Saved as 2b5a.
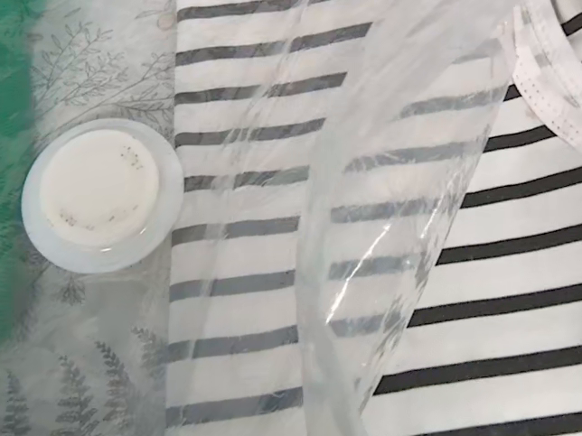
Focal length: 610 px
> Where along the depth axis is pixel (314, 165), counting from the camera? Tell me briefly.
Depth: 216 millimeters.
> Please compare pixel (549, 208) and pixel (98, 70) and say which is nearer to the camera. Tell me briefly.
Pixel (549, 208) is nearer the lens.
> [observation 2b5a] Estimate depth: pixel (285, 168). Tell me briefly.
It's roughly 222 millimeters from the lens.
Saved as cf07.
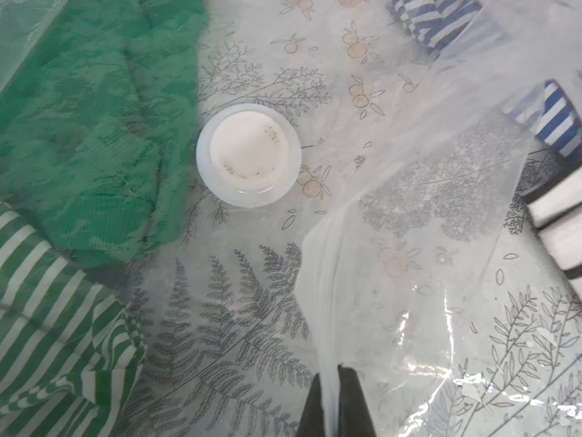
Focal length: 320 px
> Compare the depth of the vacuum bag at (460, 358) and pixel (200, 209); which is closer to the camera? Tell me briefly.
The vacuum bag at (460, 358) is in front.
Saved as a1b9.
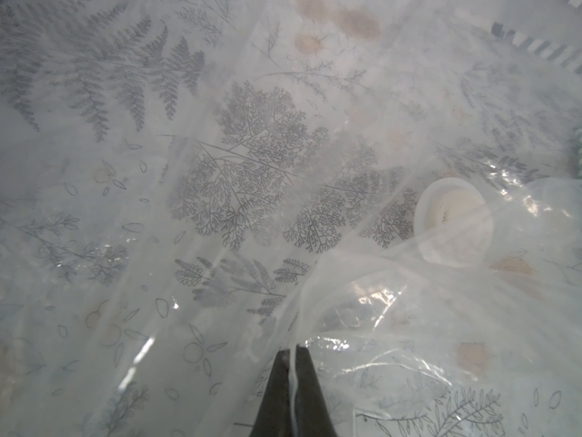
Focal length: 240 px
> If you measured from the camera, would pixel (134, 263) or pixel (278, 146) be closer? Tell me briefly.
Closer: pixel (134, 263)
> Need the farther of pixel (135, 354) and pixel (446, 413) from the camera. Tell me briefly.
Probably pixel (446, 413).
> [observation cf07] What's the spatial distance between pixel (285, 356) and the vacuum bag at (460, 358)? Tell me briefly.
Close to 81 millimeters.
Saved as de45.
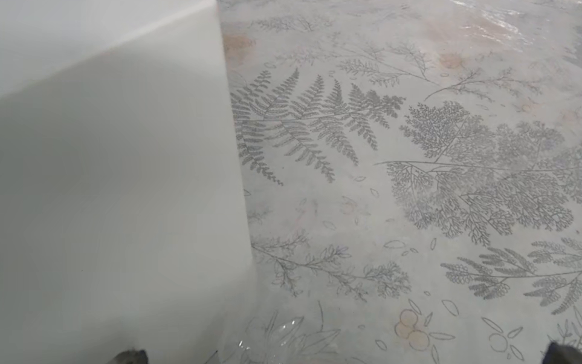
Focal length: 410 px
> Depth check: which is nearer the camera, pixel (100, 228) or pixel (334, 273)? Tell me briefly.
That's pixel (100, 228).
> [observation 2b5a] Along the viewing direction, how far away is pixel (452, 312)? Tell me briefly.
It's 194 millimeters away.
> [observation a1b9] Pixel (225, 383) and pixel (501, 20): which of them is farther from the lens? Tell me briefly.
Pixel (501, 20) lies farther out.
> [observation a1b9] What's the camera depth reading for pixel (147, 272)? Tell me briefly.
113 millimeters, roughly.
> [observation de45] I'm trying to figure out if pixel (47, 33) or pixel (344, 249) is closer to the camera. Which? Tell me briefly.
Pixel (47, 33), it seems.
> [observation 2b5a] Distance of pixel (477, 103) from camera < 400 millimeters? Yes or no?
yes
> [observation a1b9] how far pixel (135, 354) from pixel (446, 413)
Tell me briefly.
About 152 millimeters.
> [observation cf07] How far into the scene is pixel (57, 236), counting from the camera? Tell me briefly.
That's 170 millimeters.
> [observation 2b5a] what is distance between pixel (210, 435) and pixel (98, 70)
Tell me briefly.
Somewhere around 138 millimeters.
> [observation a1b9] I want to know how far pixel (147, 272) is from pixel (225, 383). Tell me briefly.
Best guess: 59 millimeters.
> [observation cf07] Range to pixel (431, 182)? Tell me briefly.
Around 163 millimeters.
